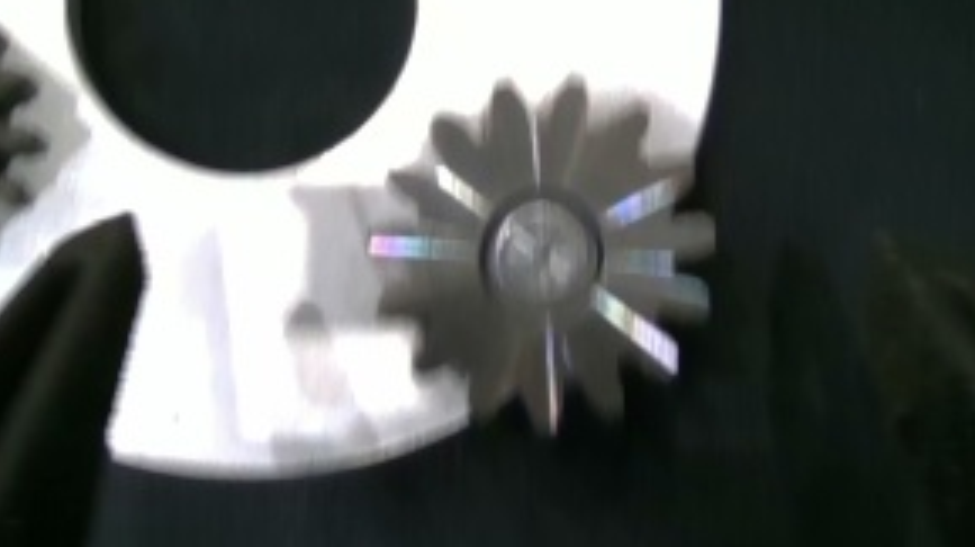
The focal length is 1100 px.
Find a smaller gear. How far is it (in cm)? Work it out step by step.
Position in the image: (534, 288)
Opposite edges: (442, 119), (623, 359)
Size in pixels = sqrt((623 - 442)^2 + (359 - 119)^2) = 301 px
Actual size ≈ 3.7 cm
Distance = focal length * actual size / size in pixels = 1100 * 3.7 / 301 = 13.5 cm
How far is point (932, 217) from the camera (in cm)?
16.8
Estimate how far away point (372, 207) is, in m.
0.162
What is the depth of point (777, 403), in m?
0.170
